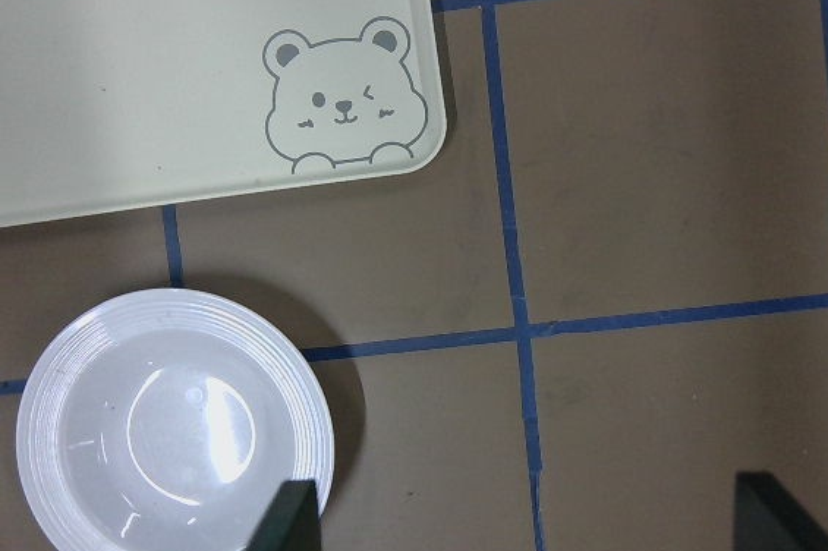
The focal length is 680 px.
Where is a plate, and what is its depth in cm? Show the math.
Location: (167, 443)
Opposite edges: (16, 442), (333, 442)
Size in the image = 333 - 16 = 317 px
Actual size ≈ 22.0 cm
Distance from the camera = focal length × actual size / size in the image = 680 × 22.0 / 317 = 47.2 cm
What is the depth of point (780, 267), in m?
0.486
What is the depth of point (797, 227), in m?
0.483
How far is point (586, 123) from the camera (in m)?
0.481
